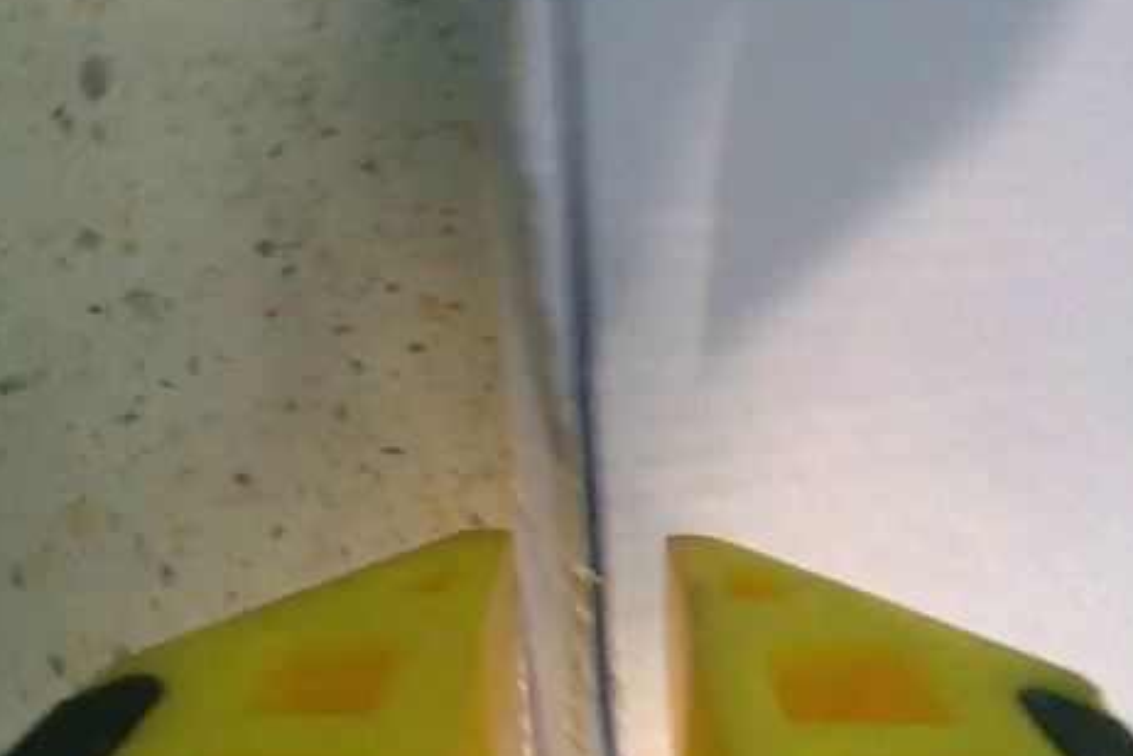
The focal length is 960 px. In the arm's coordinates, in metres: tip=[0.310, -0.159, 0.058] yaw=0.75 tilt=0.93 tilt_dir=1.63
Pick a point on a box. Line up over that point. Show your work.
Box: pixel (933, 170)
Spot straight below the gripper: (589, 587)
Error right in the picture ≈ 0.038 m
Error up in the picture ≈ 0.045 m
Picture right, in the arm's axes = (cos(yaw), sin(yaw)) = (cos(0.75), sin(0.75)) = (0.732, 0.682)
Picture up, in the arm's axes = (-sin(yaw), cos(yaw)) = (-0.682, 0.732)
Move = error right × picture right + error up × picture up = 0.038 × (0.732, 0.682) + 0.045 × (-0.682, 0.732) = (-0.003, 0.059) m
Target = tip + move = (0.310, -0.159) + (-0.003, 0.059) = (0.307, -0.100) m
Distance to move = √((-0.003)² + 0.059²) = 0.059 m
Lined up before moving (within 0.02 m)? 0.059 ≥ 0.02, so no
